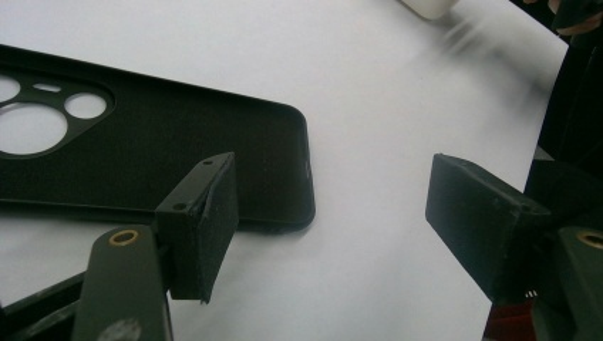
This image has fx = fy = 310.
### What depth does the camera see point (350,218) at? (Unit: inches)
7 inches.

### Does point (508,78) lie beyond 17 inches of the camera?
No.

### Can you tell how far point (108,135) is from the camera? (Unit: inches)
6 inches.

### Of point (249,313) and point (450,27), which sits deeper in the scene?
Point (450,27).

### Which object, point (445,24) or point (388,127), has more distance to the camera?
Point (445,24).

